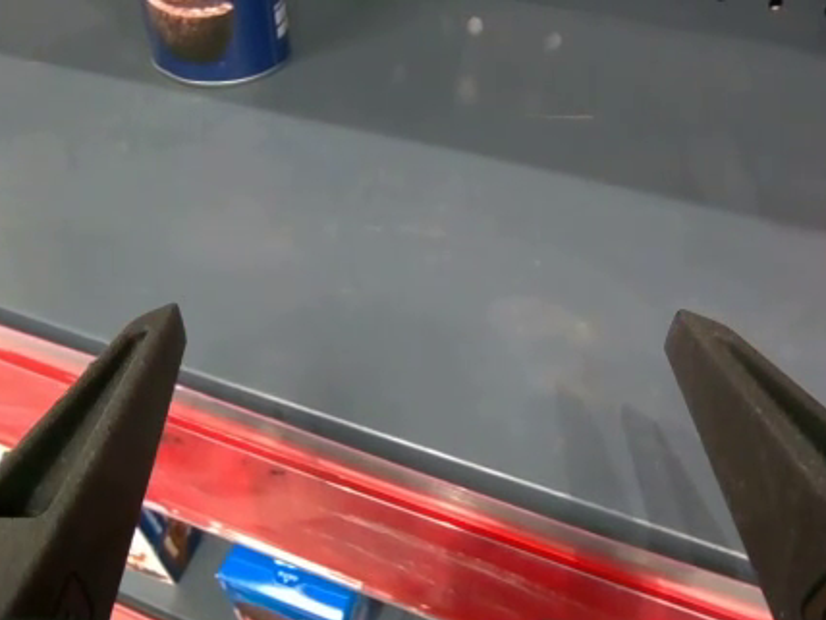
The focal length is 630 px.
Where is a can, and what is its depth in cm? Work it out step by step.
Location: (219, 39)
Edges: (151, 42), (288, 42)
Size in the image = 288 - 151 = 137 px
Physical size ≈ 5.7 cm
Depth = focal length × physical size / size in the image = 630 × 5.7 / 137 = 26.2 cm
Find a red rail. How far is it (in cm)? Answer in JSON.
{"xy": [549, 590], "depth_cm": 15.5}
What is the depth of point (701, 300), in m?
0.190
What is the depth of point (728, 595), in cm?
13.8
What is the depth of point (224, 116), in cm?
25.3
